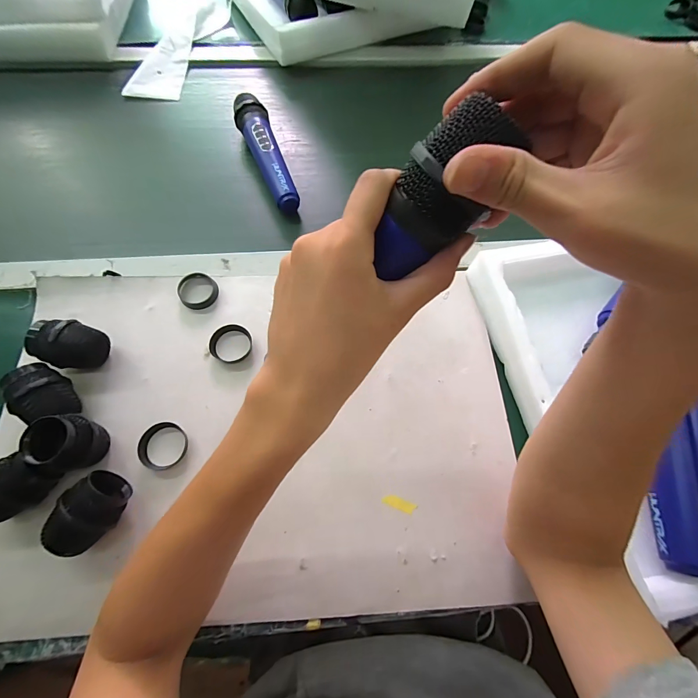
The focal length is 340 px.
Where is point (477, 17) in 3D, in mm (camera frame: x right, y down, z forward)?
(246, -636, 648)

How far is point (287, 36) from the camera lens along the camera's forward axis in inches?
21.34

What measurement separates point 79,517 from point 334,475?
0.689ft

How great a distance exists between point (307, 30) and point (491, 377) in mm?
611

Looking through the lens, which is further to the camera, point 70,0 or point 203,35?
point 203,35

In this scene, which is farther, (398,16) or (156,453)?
(398,16)

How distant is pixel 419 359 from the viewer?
0.379 m

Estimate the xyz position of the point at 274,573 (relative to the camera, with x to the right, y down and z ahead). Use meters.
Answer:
(-0.066, 0.198, 0.299)

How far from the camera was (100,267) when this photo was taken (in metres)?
0.403

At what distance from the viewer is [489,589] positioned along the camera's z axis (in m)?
0.295

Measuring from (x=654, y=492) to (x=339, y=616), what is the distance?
0.293m

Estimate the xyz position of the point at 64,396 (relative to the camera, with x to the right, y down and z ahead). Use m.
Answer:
(-0.272, 0.046, 0.324)

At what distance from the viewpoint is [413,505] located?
318mm

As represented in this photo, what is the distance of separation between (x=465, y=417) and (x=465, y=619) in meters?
0.246

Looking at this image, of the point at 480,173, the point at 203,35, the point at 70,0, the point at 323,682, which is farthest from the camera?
the point at 203,35

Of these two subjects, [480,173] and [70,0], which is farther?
[70,0]

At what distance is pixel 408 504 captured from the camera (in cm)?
31.9

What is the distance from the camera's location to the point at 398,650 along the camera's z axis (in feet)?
1.187

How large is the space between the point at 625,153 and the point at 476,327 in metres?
0.283

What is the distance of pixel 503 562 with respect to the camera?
302mm

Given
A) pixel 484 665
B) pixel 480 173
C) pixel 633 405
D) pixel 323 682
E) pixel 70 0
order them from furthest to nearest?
pixel 70 0
pixel 484 665
pixel 323 682
pixel 633 405
pixel 480 173

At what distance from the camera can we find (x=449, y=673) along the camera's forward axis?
0.355 m

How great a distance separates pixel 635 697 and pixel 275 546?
256mm
